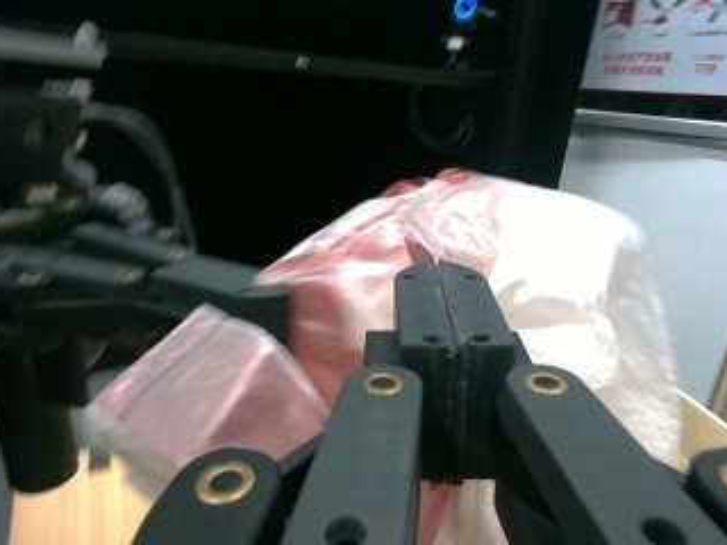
For the spot at column 400, row 387 versus the spot at column 555, row 323, closer to the camera is the spot at column 400, row 387.
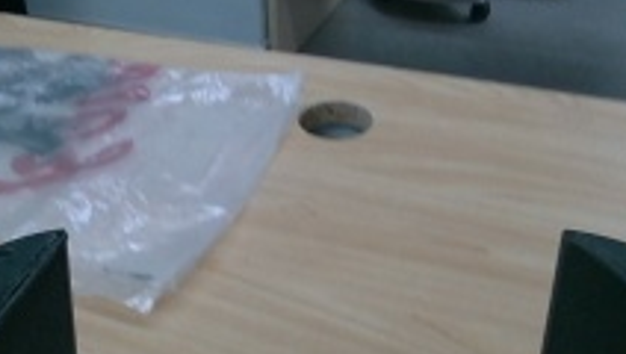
For the spot at column 459, row 4 versus the spot at column 270, row 87, closer to the camera is the spot at column 270, row 87.
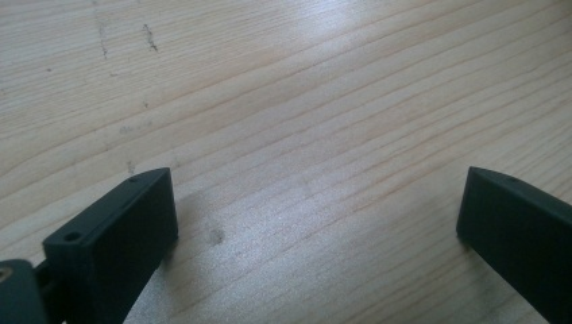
For the spot at column 124, row 243 versus the spot at column 154, row 35, closer to the camera is the spot at column 124, row 243.
